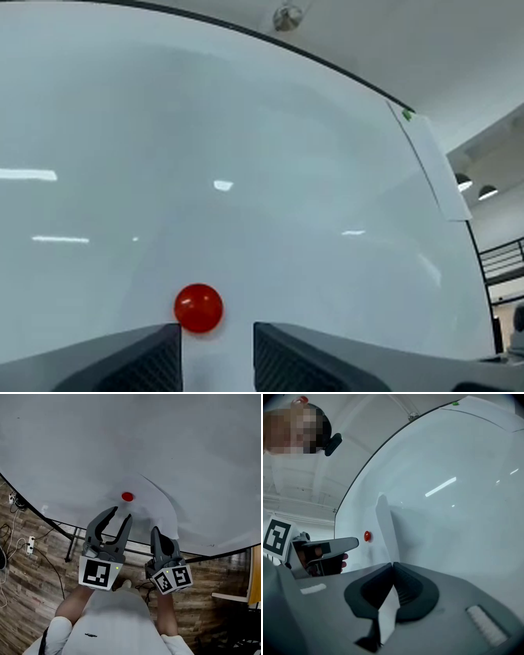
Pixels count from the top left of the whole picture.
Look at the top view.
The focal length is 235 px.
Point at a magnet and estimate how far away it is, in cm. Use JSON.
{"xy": [197, 306], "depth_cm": 13.6}
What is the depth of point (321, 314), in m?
0.180
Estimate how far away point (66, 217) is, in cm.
13.4
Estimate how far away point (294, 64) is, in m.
0.324
